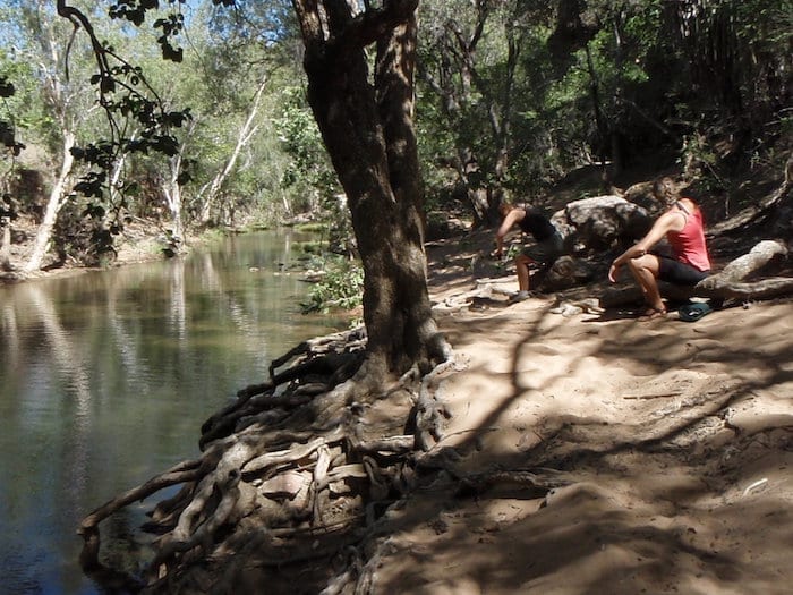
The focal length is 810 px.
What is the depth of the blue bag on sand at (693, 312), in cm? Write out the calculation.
Edges: (678, 314), (712, 309)
True size ≈ 29.7 cm
Apparent size = √((712 − 678)² + (314 − 309)²) = 34 px
Depth = focal length × true size / apparent size = 810 × 29.7 / 34 = 707.6 cm
